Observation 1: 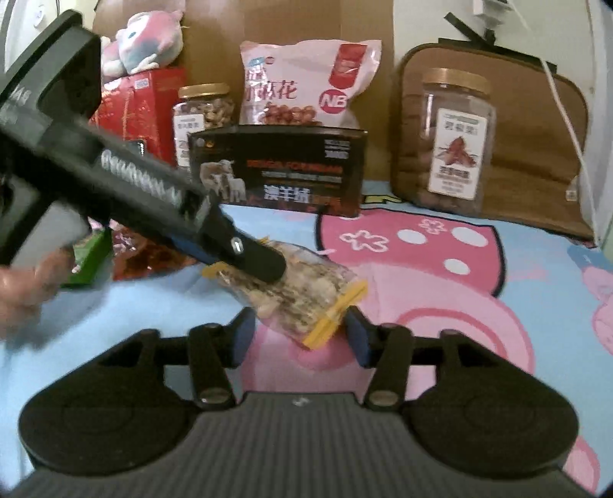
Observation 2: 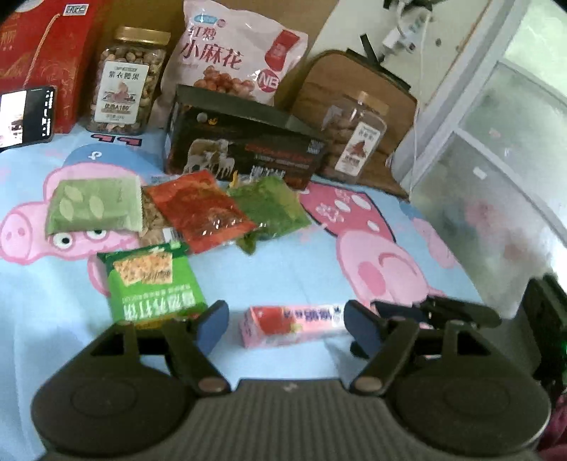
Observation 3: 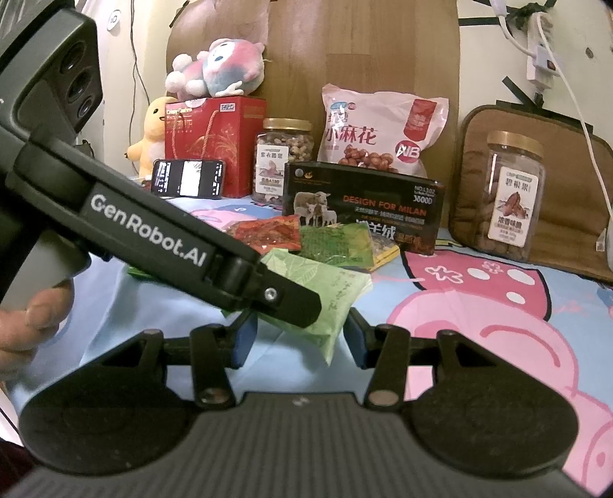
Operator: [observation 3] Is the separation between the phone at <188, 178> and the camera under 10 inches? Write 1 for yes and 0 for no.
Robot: 0
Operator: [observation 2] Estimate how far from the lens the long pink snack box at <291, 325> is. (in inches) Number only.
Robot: 6.9
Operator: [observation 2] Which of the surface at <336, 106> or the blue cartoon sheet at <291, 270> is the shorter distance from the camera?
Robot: blue cartoon sheet at <291, 270>
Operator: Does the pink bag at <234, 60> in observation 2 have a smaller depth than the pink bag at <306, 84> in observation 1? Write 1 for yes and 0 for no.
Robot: 1
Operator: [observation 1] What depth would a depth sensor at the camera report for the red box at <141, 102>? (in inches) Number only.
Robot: 15.7
